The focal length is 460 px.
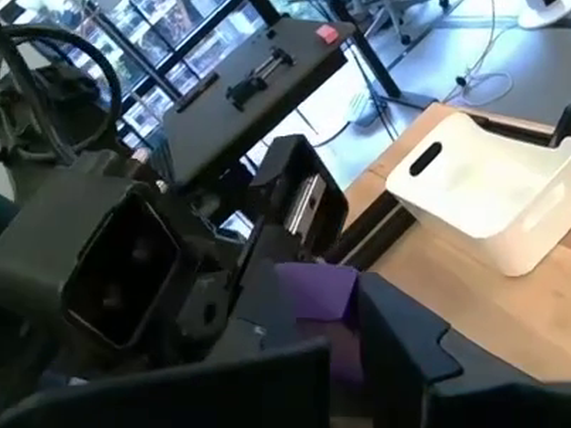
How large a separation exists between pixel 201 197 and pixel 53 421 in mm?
925

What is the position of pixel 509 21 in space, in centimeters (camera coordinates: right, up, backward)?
(125.6, 107.7, -247.9)

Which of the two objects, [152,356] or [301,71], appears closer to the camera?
[152,356]

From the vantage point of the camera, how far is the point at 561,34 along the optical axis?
2102 millimetres

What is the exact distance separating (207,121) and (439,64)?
2.01 metres

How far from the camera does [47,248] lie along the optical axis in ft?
0.47

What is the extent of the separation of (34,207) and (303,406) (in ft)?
0.43

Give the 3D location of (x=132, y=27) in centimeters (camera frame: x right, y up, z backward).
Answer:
(-97.3, 119.3, -299.9)

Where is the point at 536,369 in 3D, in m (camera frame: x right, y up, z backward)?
(0.219, -0.136, -0.386)

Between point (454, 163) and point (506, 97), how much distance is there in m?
1.76

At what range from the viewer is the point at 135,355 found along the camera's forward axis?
0.16m

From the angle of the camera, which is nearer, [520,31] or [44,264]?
[44,264]

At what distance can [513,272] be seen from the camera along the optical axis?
45.2 centimetres

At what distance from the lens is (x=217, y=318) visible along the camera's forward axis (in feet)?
0.57

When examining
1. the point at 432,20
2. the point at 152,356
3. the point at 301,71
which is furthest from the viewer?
the point at 432,20

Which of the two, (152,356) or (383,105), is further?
(383,105)

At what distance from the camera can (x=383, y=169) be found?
744 millimetres

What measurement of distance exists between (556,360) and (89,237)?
394 millimetres

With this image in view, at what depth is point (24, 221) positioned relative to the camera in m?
0.15

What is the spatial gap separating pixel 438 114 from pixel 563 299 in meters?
0.42

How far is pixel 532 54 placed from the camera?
2157 mm

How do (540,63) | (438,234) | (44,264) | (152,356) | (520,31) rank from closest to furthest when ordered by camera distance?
(44,264), (152,356), (438,234), (540,63), (520,31)

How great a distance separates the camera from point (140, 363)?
0.17 metres
